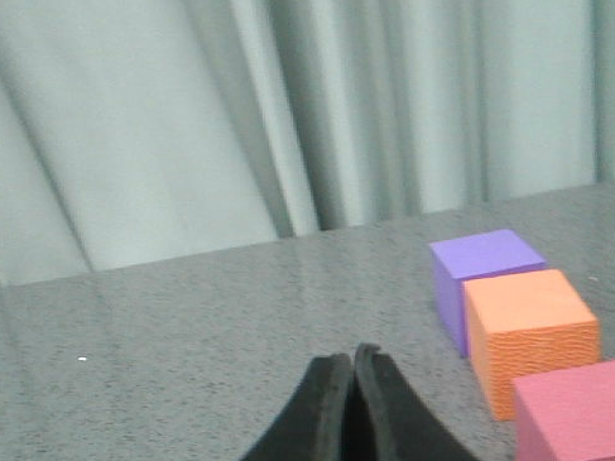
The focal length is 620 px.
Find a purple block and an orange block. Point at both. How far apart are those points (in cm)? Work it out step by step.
Purple block: pixel (493, 254), depth ≈ 41.9 cm
Orange block: pixel (532, 325), depth ≈ 33.4 cm
Difference in the image plane ≈ 3.8 cm
Depth difference = 41.9 − 33.4 = 8.5 cm
Total distance = √(difference in the image plane² + depth difference²) = √(3.8² + 8.5²) = 9.3 cm
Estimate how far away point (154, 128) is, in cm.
60.1
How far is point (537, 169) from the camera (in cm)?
67.4
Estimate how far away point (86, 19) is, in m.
0.56
